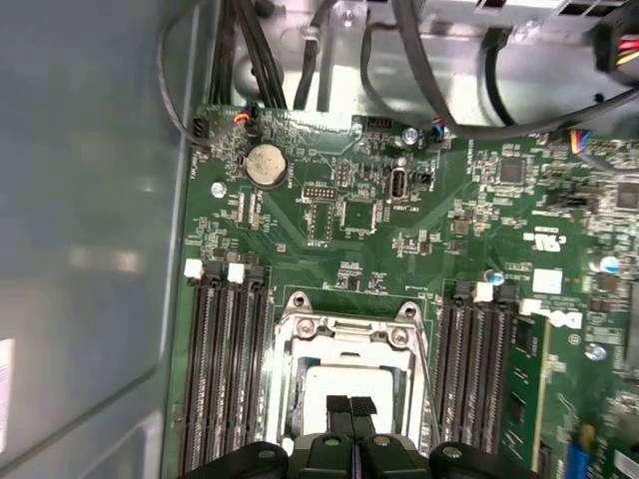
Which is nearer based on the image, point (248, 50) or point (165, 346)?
point (165, 346)

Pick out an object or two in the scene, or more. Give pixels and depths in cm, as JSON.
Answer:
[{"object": "cpu cover", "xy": [300, 329], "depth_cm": 19.3}, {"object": "round coin battery", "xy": [267, 165], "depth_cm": 19.5}]

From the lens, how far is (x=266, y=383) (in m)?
0.198

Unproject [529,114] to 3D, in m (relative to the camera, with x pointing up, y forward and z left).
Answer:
(0.070, 0.210, -0.113)

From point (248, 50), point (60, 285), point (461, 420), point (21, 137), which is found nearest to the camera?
point (21, 137)

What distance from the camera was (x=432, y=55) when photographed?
0.212m

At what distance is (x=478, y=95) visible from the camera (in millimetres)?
210

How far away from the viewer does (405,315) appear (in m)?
0.197

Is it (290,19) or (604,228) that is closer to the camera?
(604,228)

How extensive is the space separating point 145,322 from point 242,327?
0.045 metres

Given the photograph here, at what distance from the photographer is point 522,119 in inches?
8.24

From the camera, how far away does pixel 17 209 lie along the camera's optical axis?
100 mm

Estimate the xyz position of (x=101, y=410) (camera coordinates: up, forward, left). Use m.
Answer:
(-0.062, 0.146, 0.082)

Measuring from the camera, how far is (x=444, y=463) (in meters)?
0.094

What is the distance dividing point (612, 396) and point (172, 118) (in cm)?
24.7

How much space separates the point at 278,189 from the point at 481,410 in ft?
0.489

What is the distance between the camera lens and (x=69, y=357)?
0.125 meters

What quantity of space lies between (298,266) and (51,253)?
0.110 m
